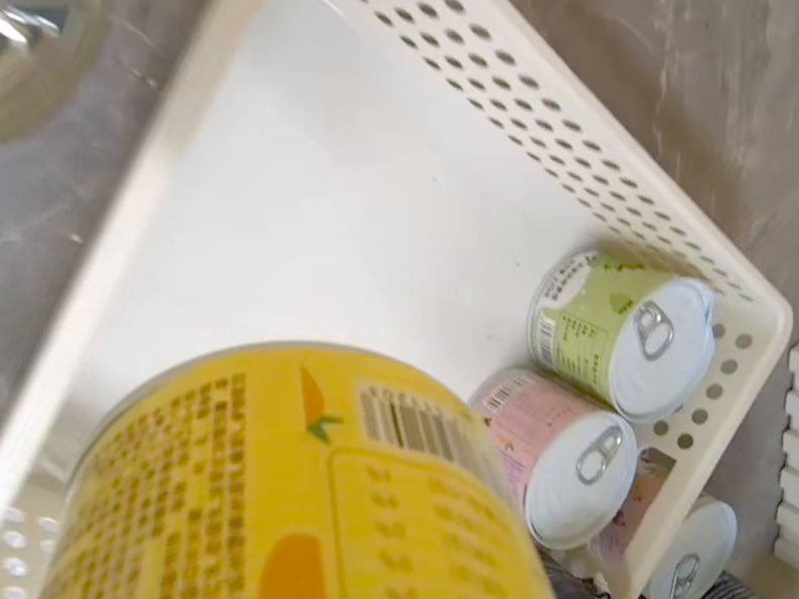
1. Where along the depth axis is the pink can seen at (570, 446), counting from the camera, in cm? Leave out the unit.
34.6
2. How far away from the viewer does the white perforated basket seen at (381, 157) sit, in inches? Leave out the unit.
12.5
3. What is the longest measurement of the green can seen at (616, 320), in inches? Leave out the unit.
3.9
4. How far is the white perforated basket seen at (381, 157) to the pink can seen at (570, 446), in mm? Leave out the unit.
168
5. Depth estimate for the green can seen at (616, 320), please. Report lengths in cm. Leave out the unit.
33.7
